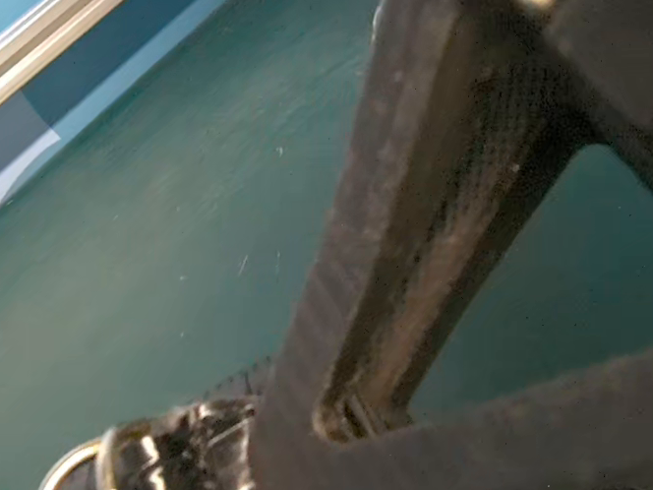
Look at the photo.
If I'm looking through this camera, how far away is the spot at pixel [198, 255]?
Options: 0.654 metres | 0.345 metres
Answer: 0.345 metres
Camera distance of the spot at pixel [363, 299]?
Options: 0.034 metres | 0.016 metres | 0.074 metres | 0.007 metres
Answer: 0.074 metres
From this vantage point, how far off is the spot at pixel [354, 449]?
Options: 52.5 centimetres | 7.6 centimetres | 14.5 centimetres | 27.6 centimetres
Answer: 7.6 centimetres
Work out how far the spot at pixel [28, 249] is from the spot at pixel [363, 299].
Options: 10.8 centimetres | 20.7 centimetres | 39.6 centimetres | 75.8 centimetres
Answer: 39.6 centimetres
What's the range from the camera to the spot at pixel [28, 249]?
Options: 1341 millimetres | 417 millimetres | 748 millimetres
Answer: 417 millimetres
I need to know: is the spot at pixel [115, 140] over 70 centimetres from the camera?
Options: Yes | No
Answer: No
